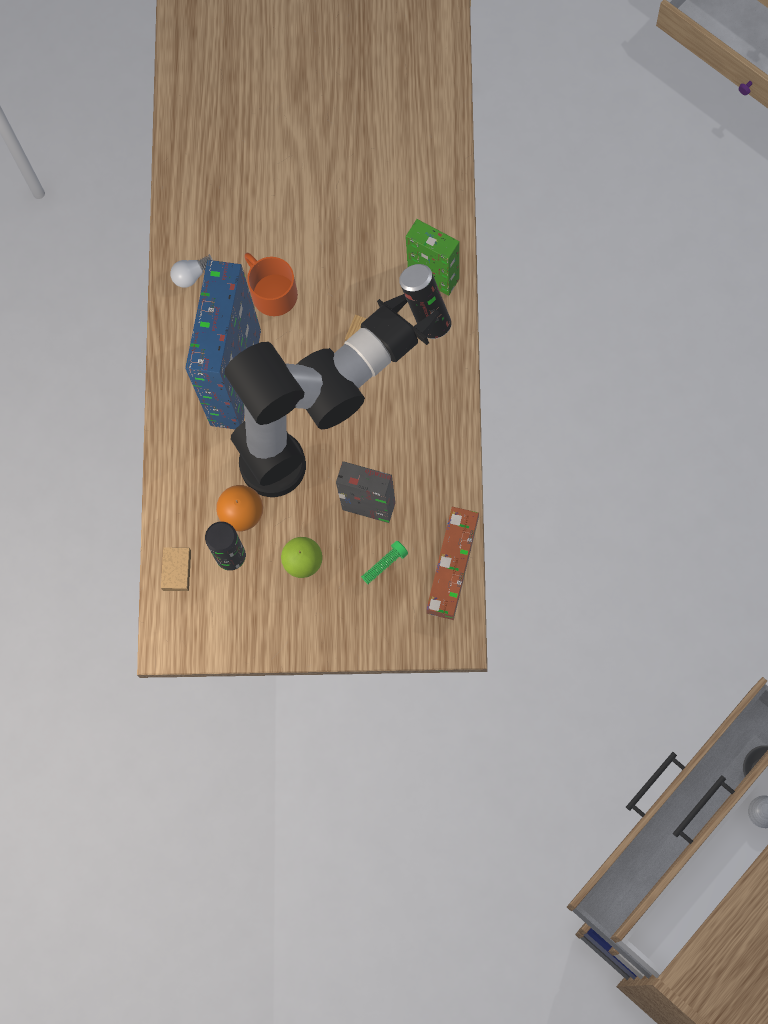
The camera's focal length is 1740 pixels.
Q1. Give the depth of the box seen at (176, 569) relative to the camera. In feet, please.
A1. 9.7ft

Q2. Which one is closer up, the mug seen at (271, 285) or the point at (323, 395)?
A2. the point at (323, 395)

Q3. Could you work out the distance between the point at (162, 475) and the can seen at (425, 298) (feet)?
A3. 2.0ft

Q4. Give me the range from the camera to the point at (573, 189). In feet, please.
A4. 13.2ft

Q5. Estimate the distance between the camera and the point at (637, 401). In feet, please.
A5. 12.7ft

